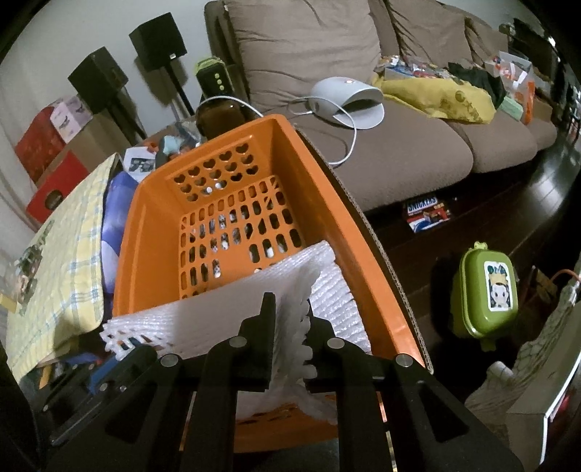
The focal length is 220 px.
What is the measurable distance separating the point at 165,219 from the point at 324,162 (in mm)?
237

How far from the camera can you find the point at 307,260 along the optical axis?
0.154 meters

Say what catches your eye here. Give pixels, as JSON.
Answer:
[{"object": "yellow checked cloth", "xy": [61, 261]}]

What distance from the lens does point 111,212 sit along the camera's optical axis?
0.777 feet

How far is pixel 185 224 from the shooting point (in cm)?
31.3

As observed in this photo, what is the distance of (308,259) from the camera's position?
0.155 metres

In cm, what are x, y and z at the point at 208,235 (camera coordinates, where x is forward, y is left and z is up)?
(28.6, 10.1, 0.8)

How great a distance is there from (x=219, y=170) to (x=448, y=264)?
76.5 cm

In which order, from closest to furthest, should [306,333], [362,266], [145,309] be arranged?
[306,333]
[362,266]
[145,309]

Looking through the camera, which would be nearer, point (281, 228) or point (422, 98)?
point (281, 228)

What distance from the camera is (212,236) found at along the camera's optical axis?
0.281 metres

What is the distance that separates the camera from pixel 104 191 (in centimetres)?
25.3

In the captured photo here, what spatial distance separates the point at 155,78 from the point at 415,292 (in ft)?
4.466

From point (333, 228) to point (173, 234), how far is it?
0.242 meters

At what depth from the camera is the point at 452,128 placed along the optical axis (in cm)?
45.8

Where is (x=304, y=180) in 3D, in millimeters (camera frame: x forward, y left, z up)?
(204, -19, 56)

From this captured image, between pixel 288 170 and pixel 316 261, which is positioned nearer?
pixel 316 261

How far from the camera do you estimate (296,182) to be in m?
0.235
